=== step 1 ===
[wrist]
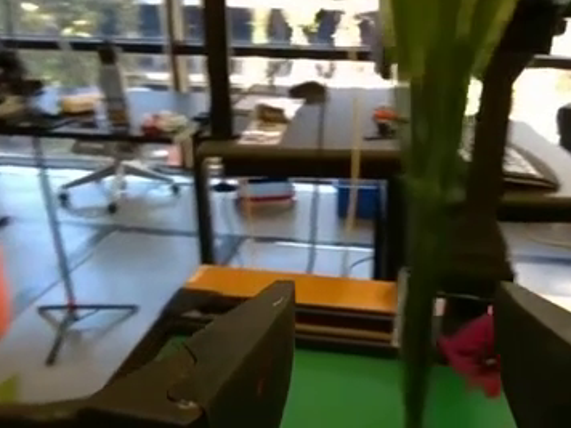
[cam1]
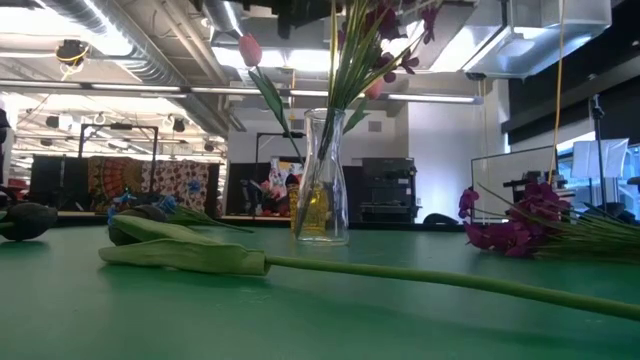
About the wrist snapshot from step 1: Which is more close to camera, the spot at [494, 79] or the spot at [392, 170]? spot at [494, 79]
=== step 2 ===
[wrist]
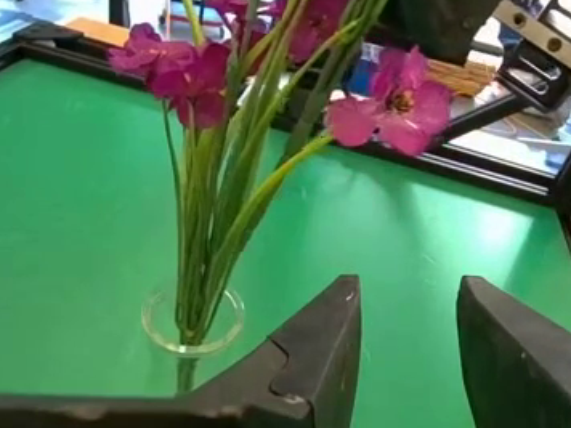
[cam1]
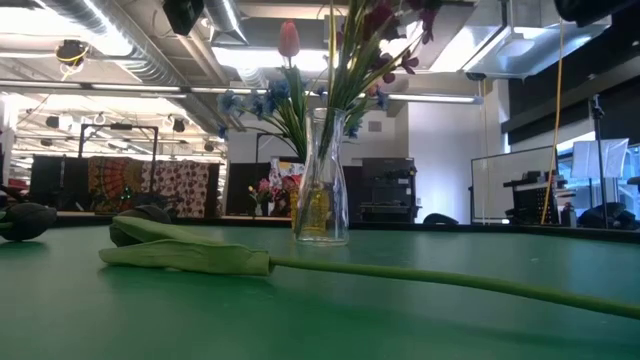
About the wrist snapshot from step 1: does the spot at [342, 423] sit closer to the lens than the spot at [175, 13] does Yep.
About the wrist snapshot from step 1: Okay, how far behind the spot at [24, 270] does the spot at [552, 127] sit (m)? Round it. 0.6
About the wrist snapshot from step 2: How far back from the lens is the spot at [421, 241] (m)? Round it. 0.6
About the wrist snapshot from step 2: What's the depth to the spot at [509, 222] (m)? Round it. 0.6
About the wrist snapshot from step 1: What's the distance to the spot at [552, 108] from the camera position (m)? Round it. 3.1
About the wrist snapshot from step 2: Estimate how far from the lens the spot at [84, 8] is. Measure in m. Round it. 3.1
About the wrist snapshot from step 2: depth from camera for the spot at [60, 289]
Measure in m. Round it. 0.4
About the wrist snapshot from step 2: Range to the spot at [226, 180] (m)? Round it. 0.2
